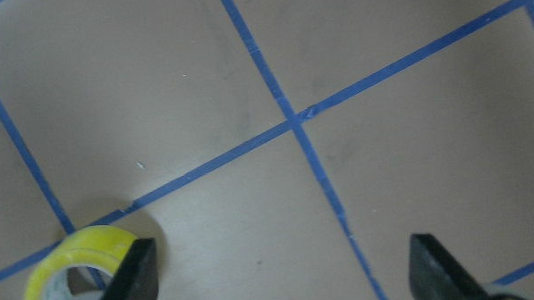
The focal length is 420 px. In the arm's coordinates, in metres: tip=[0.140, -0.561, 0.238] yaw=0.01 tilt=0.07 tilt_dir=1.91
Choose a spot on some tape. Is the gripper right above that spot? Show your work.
Tape: pixel (99, 247)
Going straight down, the gripper lands at: (270, 147)
Gap right in the image ~ -0.154 m
Gap up in the image ~ -0.080 m
Image right, in the arm's axes = (cos(yaw), sin(yaw)) = (cos(0.01), sin(0.01)) = (1.000, 0.010)
Image up, in the arm's axes = (-sin(yaw), cos(yaw)) = (-0.010, 1.000)
Move = gap right * image right + gap up * image up = -0.154 * (1.000, 0.010) + (-0.080) * (-0.010, 1.000) = (-0.153, -0.082) m
Goal = tip + move = (0.140, -0.561) + (-0.153, -0.082) = (-0.013, -0.643) m
Distance to move = sqrt((-0.153)**2 + (-0.082)**2) = 0.174 m
Lined up (within 0.02 m)? 0.174 >= 0.02, so no
